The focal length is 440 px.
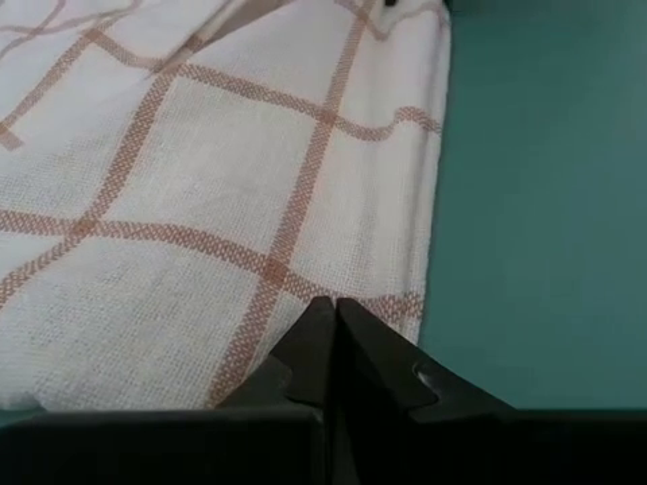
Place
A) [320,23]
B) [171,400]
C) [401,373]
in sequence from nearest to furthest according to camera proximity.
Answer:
[401,373], [171,400], [320,23]

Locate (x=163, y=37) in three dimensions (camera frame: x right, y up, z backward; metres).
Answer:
(-0.063, 0.081, -0.167)

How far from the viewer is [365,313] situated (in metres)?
0.10

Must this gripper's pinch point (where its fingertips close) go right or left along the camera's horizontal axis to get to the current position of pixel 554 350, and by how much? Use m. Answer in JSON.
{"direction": "right", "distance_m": 0.051}

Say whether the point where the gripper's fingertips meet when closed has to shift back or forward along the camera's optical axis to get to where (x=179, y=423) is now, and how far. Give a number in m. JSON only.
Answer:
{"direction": "back", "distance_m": 0.075}

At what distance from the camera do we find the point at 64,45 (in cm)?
17.2

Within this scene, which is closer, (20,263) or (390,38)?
(20,263)

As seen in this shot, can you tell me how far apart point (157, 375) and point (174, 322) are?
0.044ft

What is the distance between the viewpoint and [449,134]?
0.14m

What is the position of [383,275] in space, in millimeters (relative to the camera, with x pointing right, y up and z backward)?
(15, -9, -116)

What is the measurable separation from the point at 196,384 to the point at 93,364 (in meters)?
0.03

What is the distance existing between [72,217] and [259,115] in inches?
2.57

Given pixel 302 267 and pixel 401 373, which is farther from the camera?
pixel 302 267

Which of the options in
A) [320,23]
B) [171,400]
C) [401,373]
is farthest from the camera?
[320,23]

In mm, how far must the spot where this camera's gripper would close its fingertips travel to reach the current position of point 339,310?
11

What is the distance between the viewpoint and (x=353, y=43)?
0.16m

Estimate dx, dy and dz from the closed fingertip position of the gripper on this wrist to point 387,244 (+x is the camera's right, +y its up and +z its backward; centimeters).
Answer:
(1.4, 1.9, -1.0)

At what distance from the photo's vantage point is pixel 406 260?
118mm

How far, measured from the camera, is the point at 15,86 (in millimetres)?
166

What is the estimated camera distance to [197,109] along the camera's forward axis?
0.452ft

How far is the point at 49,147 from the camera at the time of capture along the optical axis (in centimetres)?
13.0

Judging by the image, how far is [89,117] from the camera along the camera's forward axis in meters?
0.14

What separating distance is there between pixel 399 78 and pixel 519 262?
0.07 m

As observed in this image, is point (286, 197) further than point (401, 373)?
Yes

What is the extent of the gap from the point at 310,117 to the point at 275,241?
4.7cm

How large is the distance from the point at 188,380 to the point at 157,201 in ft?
0.17

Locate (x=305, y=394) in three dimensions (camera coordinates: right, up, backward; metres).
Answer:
(-0.003, -0.022, -0.062)
